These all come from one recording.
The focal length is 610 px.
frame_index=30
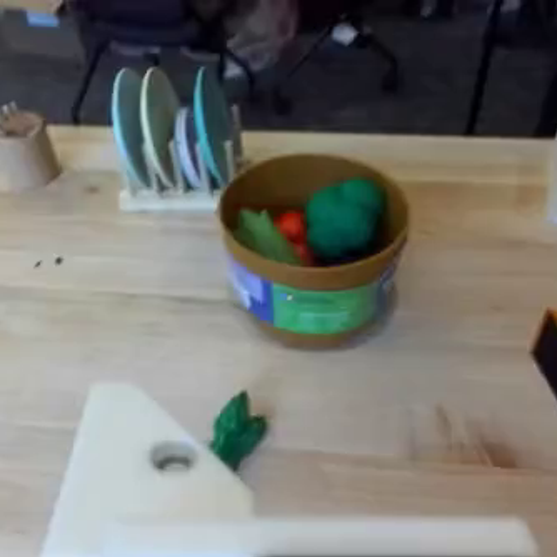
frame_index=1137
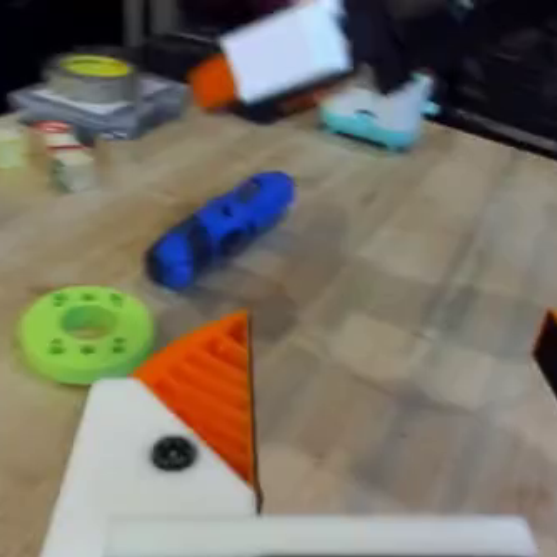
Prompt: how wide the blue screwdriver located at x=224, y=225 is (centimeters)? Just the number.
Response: 5.1

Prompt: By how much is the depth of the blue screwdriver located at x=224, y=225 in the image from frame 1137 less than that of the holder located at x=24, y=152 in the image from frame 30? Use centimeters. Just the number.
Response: 9.4

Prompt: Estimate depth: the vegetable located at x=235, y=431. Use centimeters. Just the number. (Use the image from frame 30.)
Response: 40.2

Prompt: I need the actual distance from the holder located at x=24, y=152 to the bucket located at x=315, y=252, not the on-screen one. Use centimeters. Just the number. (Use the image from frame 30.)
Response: 33.4

